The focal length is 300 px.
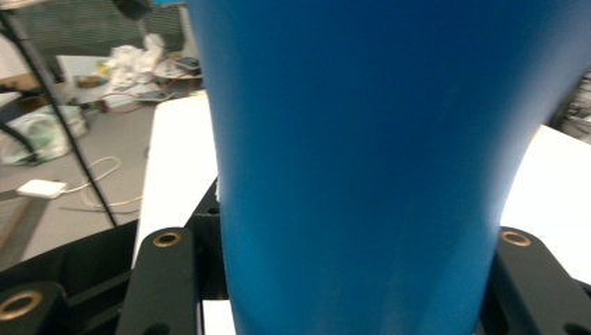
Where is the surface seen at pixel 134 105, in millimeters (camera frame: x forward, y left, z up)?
(1956, 1042, 399)

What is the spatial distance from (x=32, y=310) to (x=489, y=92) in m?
0.08

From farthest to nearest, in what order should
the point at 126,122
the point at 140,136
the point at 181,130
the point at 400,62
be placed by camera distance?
the point at 126,122, the point at 140,136, the point at 181,130, the point at 400,62

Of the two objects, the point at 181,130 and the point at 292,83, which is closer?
the point at 292,83

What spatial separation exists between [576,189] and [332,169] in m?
0.40

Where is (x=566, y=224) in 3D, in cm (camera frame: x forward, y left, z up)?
(28.2, -25.4, -5.3)

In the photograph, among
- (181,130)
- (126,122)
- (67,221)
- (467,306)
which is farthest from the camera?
(126,122)

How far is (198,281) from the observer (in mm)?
63

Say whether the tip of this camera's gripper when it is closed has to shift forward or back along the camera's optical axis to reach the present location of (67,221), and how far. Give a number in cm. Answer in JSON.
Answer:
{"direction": "forward", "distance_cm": 117.7}

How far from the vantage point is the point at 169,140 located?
47.5 centimetres

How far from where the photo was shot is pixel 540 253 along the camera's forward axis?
0.222 feet

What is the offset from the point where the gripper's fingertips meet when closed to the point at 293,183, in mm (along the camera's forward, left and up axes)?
(-66, 9, 4)

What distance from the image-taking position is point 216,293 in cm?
8.2

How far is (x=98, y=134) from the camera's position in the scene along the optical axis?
179.4 centimetres

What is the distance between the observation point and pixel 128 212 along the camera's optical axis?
120.5 centimetres

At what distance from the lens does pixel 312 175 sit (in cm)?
4.5

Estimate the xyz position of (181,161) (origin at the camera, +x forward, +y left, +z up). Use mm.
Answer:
(420, 157, 8)

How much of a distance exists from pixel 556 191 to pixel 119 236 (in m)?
0.56

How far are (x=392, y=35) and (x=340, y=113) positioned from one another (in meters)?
0.01

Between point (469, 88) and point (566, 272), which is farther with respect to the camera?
point (566, 272)

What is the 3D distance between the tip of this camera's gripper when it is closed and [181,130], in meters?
0.44

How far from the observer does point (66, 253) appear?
1.380 ft

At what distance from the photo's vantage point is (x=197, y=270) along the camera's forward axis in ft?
0.22

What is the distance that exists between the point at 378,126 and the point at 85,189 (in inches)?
69.38

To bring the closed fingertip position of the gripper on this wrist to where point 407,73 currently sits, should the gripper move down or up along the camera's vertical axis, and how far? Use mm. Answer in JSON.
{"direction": "up", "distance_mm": 18}

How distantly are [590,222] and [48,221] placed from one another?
1.69 m

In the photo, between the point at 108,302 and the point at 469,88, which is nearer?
the point at 469,88
